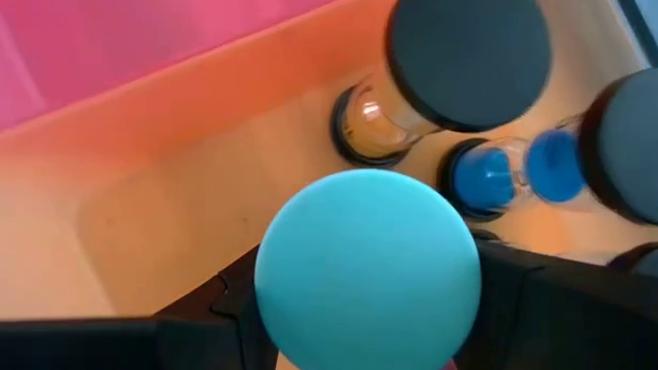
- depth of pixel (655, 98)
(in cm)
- 10.1 centimetres
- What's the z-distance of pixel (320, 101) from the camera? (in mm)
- 185 millimetres
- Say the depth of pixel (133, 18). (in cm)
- 17.5 centimetres
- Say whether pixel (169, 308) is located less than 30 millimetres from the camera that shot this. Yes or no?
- No
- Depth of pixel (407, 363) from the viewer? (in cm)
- 6.9 centimetres
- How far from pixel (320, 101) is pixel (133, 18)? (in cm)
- 10.4 centimetres
